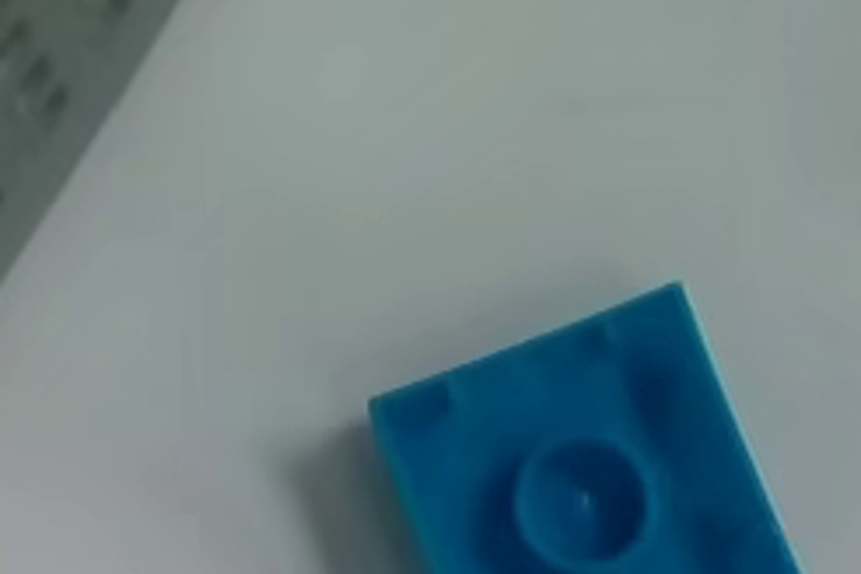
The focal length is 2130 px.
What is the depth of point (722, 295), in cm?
21.1
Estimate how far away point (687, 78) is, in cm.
21.5
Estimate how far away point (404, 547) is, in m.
0.206
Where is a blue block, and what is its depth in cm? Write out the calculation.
Position in the image: (582, 495)
Endpoints: (428, 563), (742, 443)
Size in the image = √((742 - 428)² + (563 - 443)²) = 336 px
True size ≈ 3.1 cm
Depth = focal length × true size / size in the image = 2130 × 3.1 / 336 = 19.7 cm
